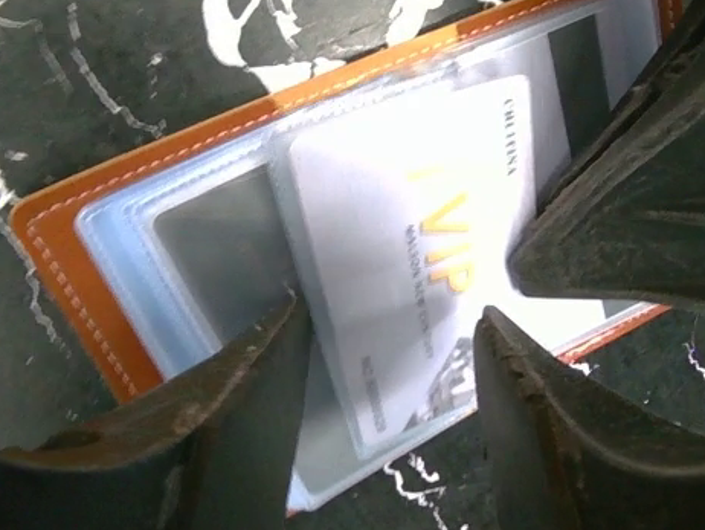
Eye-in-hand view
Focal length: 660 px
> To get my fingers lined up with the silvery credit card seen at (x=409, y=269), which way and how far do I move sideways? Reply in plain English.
The sideways correction needed to align the end effector with the silvery credit card seen at (x=409, y=269) is 0.6 centimeters right.
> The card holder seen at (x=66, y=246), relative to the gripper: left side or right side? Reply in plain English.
Relative to the gripper, the card holder seen at (x=66, y=246) is on the left.
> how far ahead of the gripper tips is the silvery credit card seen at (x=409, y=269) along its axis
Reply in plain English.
Looking down the gripper's axis, the fingertips are behind the silvery credit card seen at (x=409, y=269) by 1.0 centimeters.
